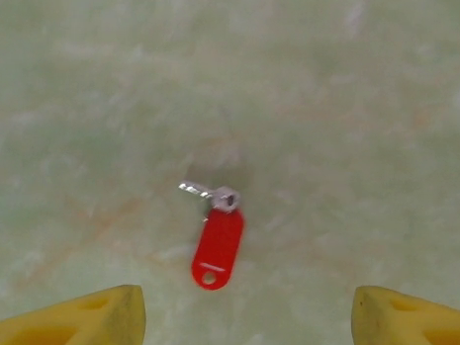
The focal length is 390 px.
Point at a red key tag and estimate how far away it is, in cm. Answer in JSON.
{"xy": [218, 247], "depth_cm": 20.9}
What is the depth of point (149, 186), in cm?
22.4
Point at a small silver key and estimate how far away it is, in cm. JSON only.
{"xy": [208, 191], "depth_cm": 22.7}
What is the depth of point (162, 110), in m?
0.240
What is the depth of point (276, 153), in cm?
24.1
